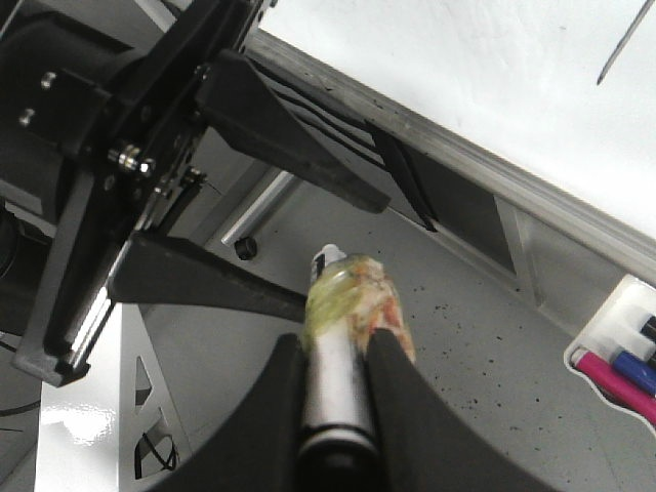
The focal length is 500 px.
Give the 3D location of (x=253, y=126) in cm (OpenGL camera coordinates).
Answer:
(-2.6, 3.6, -16.6)

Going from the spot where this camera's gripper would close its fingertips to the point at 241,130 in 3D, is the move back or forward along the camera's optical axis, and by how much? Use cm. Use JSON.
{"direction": "forward", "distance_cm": 5.1}

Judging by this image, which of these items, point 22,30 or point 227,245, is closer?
point 22,30

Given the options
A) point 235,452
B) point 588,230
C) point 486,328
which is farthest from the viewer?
point 486,328

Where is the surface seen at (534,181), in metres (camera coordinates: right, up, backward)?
(0.104, 0.027, -0.259)

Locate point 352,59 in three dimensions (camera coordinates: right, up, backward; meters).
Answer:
(0.013, 0.115, -0.331)

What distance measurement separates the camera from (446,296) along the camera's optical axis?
117.2 centimetres

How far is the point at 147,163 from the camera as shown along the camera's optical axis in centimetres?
16.5

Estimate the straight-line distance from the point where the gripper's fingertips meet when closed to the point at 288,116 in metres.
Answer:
0.09

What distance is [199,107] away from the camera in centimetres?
16.8

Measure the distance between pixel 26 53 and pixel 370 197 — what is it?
116 mm

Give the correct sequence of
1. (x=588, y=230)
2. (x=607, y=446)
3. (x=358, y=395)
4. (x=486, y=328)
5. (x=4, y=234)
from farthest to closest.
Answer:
(x=486, y=328)
(x=607, y=446)
(x=4, y=234)
(x=588, y=230)
(x=358, y=395)

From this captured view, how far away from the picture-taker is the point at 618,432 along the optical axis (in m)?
0.93

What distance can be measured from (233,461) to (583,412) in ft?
3.51

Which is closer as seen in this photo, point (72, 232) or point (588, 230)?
point (72, 232)

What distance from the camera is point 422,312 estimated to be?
1181 millimetres

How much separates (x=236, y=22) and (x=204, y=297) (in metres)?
0.10

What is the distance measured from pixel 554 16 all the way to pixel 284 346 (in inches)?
7.89

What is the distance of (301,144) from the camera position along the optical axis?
16.8cm

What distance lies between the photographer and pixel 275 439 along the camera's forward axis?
73mm

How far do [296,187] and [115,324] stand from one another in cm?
104.2

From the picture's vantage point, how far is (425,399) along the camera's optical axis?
0.273ft

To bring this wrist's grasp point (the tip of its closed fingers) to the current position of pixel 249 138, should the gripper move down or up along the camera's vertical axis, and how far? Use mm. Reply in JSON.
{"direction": "up", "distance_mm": 65}

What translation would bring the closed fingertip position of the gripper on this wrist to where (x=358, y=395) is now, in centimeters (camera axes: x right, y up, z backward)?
(0.4, 0.2, 2.4)

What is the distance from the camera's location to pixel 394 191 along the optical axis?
65.9 centimetres

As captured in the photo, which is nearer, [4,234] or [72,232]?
[72,232]

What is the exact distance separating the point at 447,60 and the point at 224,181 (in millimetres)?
1211
